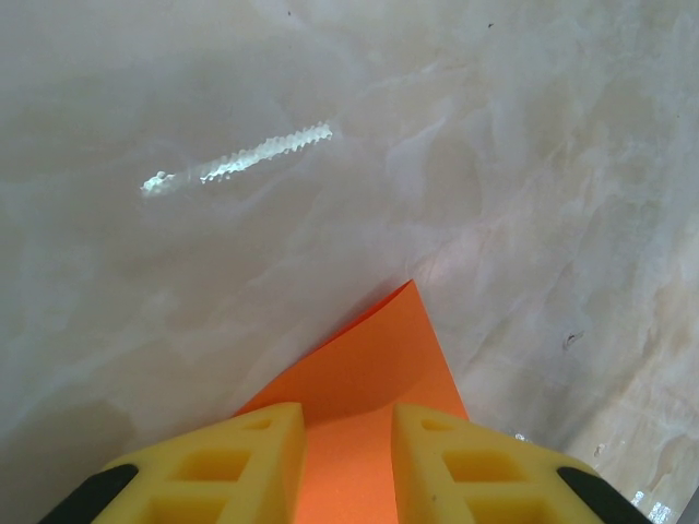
The spot at pixel [370, 23] nearer to the lens than the spot at pixel [375, 481]? Return a boolean.
true
Measure the spot at pixel [663, 211] to the paper located at [377, 349], straight line. [centimetres] Answer in a sentence.
Measured in 3D, the distance from the spot at pixel [663, 211] to the paper located at [377, 349] is 16.4 centimetres.
So how far away from us is the paper located at [377, 349] in this picture in centimetres? Answer in a sentence.
Measured from the camera, the paper located at [377, 349] is 10.2 centimetres away.
